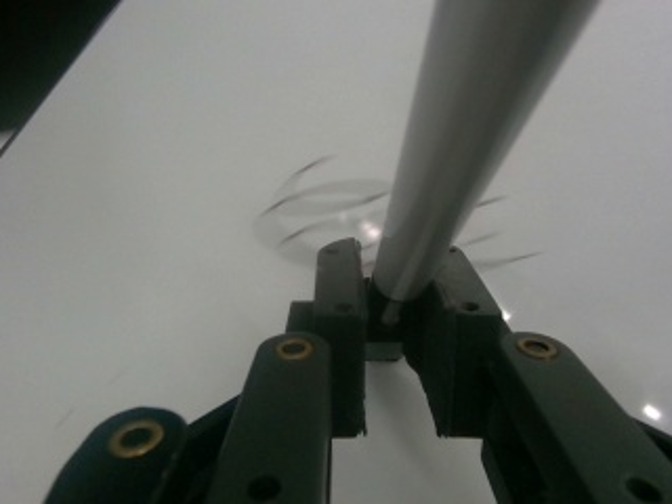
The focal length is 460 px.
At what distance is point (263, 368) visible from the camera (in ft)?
0.218

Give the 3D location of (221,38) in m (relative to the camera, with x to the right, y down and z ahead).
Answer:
(-0.046, -0.087, 0.186)

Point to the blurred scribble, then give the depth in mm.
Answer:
[322, 198], 143 mm

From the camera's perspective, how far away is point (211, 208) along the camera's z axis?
6.29 inches

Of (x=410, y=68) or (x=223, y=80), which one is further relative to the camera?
(x=223, y=80)

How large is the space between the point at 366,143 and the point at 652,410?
101 millimetres

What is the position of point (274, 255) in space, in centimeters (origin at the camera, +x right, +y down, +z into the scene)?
(-1.9, 0.1, 14.3)

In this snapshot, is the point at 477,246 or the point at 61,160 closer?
the point at 477,246

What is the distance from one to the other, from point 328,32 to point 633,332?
135mm

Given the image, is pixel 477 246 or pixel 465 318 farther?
pixel 477 246

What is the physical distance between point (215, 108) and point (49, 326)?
104 millimetres

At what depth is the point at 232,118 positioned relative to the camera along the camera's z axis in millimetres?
170

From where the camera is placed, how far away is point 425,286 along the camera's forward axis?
86 millimetres

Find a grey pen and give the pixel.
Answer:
(473, 127)

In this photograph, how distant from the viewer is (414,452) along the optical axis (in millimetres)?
109

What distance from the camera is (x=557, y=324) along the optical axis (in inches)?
4.16

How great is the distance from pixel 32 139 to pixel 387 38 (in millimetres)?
175

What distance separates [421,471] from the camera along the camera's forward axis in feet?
0.353

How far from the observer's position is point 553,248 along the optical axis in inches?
4.38
